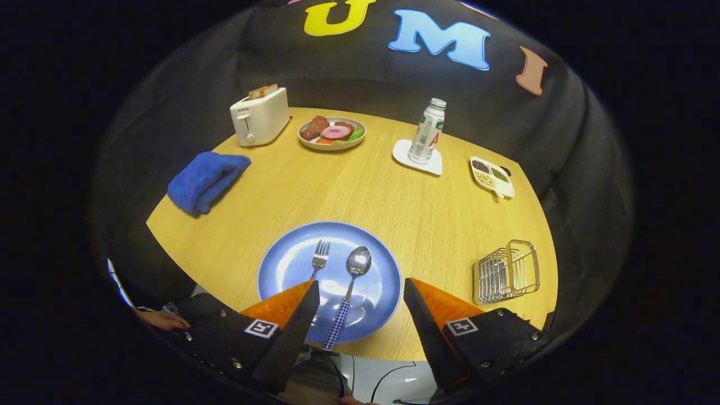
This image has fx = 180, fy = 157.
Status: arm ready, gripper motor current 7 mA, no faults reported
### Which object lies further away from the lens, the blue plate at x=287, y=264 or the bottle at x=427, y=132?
The bottle.

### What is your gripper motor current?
My gripper motor current is 7 mA.

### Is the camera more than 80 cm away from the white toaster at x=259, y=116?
Nope.

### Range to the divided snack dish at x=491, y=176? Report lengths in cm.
44.9 cm.

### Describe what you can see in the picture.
A wooden table holds a blue plate with a fork and spoon, a white toaster with bread, a blue cloth, a plate of food, a bottle on a white coaster, a divided dish and a wire basket, with colourful letters on the dark backdrop behind.

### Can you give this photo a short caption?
A wooden table set with a blue plate, a toaster, food and a bottle, seen from above a gripper.

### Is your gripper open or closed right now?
It's open.

